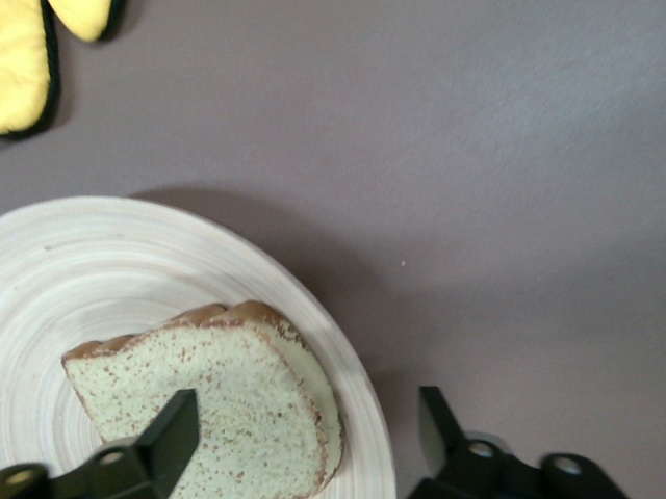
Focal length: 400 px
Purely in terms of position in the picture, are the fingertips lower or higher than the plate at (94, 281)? lower
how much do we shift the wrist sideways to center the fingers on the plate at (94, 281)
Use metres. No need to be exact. left 0.12m
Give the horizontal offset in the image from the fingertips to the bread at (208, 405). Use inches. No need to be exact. left 2in
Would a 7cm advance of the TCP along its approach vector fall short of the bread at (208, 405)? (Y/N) N
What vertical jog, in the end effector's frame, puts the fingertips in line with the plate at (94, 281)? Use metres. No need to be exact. up 0.04m
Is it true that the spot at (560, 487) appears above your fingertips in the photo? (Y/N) N
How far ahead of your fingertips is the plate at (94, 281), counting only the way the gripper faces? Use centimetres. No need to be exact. 5cm
